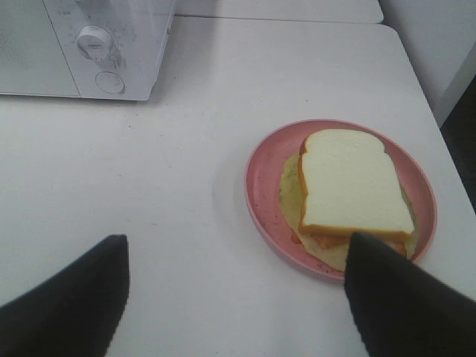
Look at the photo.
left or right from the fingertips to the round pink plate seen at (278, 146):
right
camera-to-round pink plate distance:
0.461m
